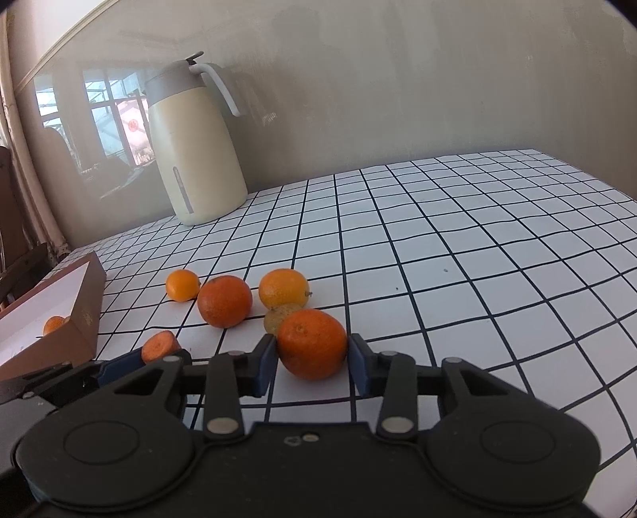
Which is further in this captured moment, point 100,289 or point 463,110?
point 463,110

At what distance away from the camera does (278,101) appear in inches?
18.50

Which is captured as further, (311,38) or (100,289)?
(311,38)

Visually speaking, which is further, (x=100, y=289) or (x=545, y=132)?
(x=545, y=132)

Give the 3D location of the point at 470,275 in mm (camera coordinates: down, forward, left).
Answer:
(3, 204, -121)

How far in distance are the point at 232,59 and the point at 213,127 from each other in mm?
166

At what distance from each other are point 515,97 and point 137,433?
688 mm

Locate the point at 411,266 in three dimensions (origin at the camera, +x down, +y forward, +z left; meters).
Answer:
(-0.004, 0.232, -0.081)

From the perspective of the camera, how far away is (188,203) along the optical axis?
16.94 inches

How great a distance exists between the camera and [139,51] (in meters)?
0.405

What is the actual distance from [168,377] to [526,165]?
0.533 meters

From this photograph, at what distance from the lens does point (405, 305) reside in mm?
197

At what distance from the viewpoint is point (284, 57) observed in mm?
426

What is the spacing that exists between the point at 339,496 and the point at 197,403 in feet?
0.455

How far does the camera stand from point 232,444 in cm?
5.1

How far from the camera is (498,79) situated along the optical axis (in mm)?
400

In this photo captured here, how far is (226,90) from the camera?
0.366m

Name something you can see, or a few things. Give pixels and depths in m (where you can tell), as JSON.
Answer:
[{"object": "large orange", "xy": [311, 344], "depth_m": 0.131}, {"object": "box", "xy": [60, 315]}]
